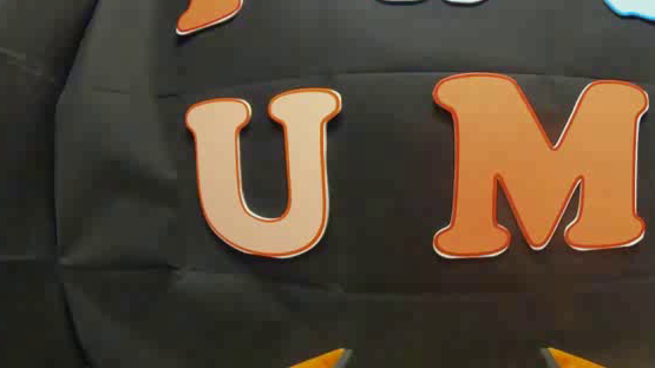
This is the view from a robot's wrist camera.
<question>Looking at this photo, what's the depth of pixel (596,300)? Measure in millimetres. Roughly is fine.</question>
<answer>497 millimetres.</answer>
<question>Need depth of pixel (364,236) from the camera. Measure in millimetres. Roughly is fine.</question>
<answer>653 millimetres.</answer>
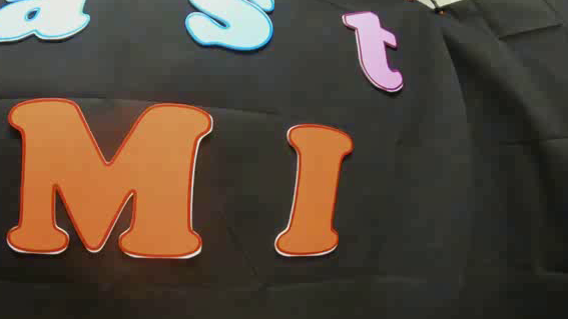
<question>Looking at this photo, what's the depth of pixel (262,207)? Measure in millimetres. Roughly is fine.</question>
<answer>594 millimetres.</answer>
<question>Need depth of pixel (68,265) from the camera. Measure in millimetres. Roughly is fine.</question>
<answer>450 millimetres.</answer>
